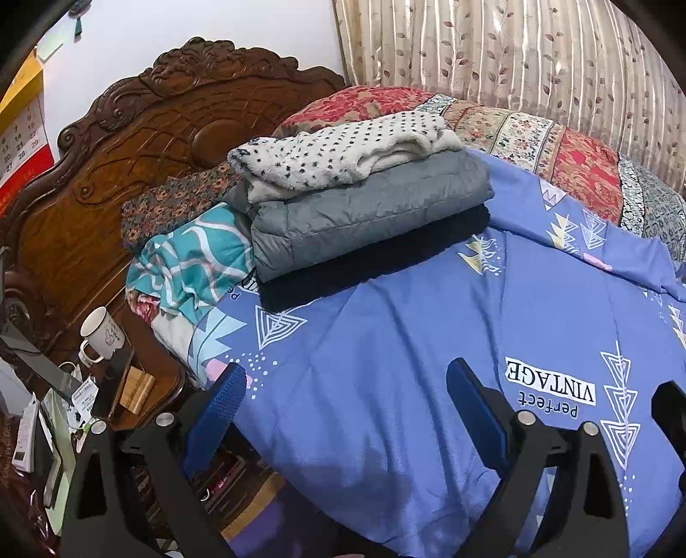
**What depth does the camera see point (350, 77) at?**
roughly 108.9 cm

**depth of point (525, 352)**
roughly 29.5 cm

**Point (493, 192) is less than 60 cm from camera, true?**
yep

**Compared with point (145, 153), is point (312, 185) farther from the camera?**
nope

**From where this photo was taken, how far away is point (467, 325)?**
roughly 34.3 cm

